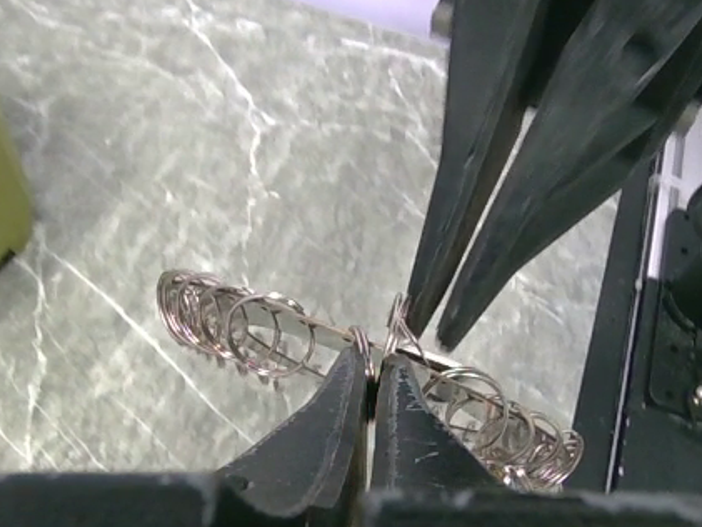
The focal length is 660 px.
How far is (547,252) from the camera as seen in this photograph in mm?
530

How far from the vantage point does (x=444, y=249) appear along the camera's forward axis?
15.1 cm

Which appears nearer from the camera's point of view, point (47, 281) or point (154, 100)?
point (47, 281)

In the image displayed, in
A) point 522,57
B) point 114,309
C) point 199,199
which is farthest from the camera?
point 199,199

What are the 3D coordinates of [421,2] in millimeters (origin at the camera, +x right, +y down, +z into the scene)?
(77, -283, 715)

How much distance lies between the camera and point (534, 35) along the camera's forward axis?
14.2 centimetres

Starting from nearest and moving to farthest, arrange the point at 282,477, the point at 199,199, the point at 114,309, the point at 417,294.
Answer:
the point at 282,477 < the point at 417,294 < the point at 114,309 < the point at 199,199

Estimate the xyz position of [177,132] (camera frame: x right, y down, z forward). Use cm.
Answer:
(-15.1, -11.5, 59.3)

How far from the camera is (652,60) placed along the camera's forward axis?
12.1 centimetres

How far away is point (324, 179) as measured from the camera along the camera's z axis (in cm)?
56.7

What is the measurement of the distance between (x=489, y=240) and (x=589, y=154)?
0.092 feet

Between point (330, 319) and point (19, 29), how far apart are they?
0.443 m

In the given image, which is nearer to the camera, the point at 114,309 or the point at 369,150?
the point at 114,309

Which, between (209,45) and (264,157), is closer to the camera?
(264,157)

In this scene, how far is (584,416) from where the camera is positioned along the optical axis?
0.446 metres

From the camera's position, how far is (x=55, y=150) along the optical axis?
1.879 feet

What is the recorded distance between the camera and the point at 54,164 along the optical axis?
56.4cm

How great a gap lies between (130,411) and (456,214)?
1.155 ft

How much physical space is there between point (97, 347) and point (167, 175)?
0.540ft

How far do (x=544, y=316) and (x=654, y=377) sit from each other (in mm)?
92

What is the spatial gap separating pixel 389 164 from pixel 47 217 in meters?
0.280

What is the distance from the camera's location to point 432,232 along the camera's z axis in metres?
0.151

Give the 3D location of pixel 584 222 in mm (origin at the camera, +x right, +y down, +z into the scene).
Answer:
(202, -35, 552)
